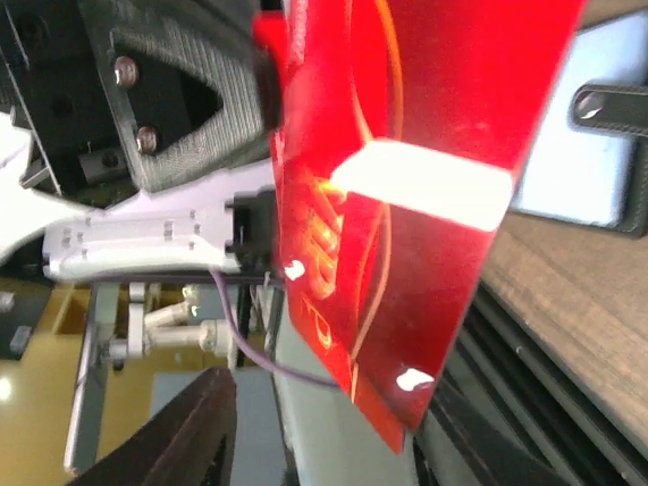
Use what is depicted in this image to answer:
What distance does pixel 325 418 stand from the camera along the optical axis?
2.107 feet

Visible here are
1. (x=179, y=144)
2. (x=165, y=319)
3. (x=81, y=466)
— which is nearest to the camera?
(x=179, y=144)

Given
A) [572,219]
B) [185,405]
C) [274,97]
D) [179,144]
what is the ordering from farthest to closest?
[572,219]
[179,144]
[274,97]
[185,405]

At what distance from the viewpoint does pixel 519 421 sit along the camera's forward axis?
0.277 metres

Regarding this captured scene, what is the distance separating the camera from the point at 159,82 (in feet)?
0.440

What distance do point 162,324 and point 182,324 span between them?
0.204 ft

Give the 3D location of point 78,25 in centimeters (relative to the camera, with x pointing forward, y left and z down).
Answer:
(13.0, 7.5, -6.6)

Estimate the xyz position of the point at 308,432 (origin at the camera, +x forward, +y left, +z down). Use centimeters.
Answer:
(72.6, 2.6, 30.8)

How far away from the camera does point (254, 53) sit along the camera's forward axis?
0.306ft

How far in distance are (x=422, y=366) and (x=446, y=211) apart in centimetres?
3.0

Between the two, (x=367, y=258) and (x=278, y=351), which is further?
(x=278, y=351)

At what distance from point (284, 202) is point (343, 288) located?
0.027 m

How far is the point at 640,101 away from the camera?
18.6 cm

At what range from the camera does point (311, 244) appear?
3.89 inches

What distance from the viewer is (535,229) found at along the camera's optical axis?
26.8 cm

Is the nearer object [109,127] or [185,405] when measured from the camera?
[185,405]

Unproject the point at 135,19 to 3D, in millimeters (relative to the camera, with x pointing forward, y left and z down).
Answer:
(114, 50, -59)

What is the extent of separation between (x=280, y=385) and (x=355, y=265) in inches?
34.91

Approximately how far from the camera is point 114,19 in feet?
0.391

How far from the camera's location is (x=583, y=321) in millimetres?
234

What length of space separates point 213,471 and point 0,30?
13.7cm

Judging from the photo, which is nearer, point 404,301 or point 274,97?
point 404,301

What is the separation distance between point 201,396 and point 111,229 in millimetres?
413
